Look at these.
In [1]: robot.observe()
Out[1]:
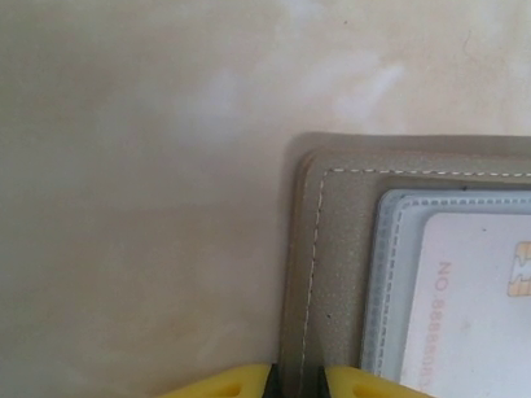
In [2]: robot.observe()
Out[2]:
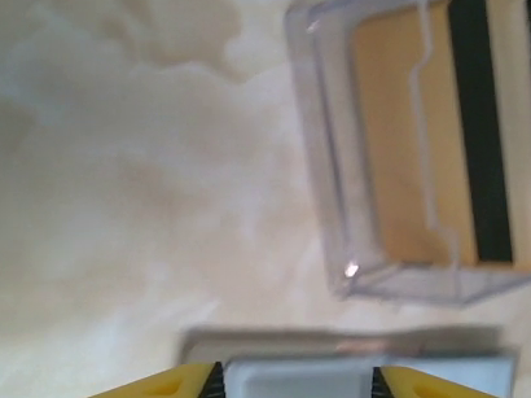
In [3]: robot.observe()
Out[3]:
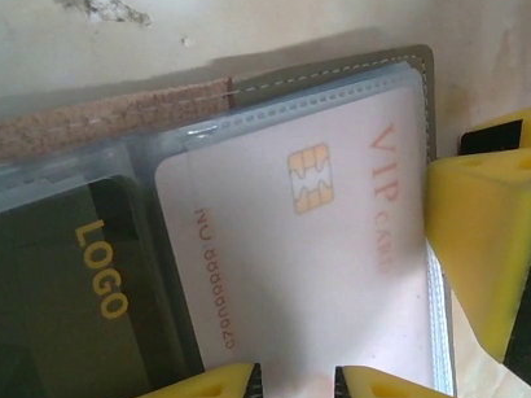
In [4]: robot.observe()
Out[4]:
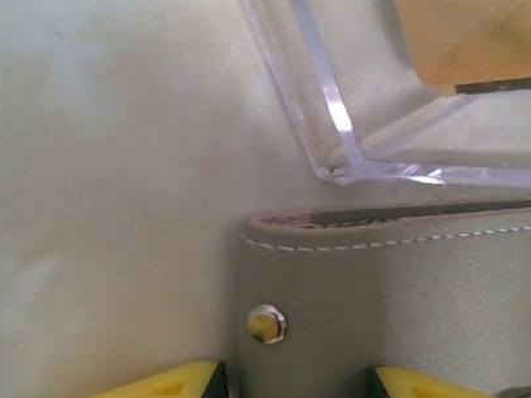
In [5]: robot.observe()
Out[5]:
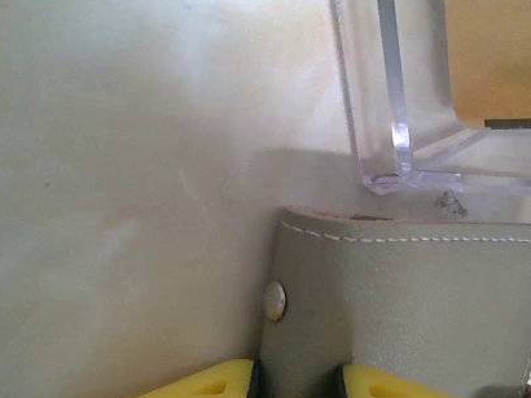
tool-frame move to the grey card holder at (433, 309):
1 inch right / 1 inch up / 0 inches forward
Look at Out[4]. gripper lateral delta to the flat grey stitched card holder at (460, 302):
1 inch right
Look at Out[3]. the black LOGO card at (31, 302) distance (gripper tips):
2 inches
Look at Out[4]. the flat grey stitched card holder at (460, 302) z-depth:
4 inches
